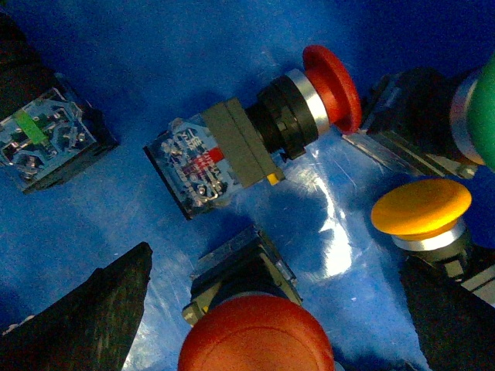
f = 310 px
[request] How far left/right, up/down and in/out from the fingertips is the yellow button seen at 422,207?
[reply] Right: 6.0 centimetres, up: 0.3 centimetres, forward: 2.3 centimetres
[request] Exercise: find the lateral displacement from the fingertips to the upright red button seen at 259,341.
[reply] Left: 0.6 centimetres
